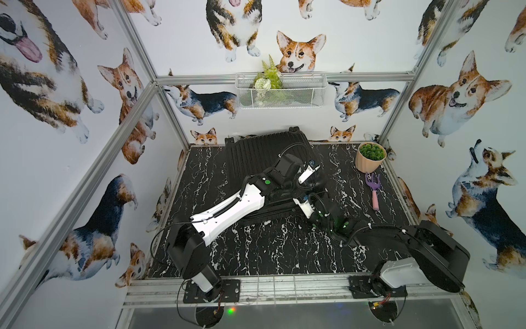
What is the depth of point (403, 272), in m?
0.558
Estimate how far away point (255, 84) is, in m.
0.872
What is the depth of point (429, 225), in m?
0.474
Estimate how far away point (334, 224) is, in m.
0.665
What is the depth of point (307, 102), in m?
0.915
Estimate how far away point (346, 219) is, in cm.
68.0
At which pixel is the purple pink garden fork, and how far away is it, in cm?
(373, 183), 106.6 cm
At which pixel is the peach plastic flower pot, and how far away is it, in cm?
(370, 154), 103.7 cm
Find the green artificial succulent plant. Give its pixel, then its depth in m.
(370, 150), 1.049 m
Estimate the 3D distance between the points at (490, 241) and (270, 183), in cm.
72.9
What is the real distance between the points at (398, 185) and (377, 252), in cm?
44.2
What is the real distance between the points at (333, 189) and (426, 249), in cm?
60.3
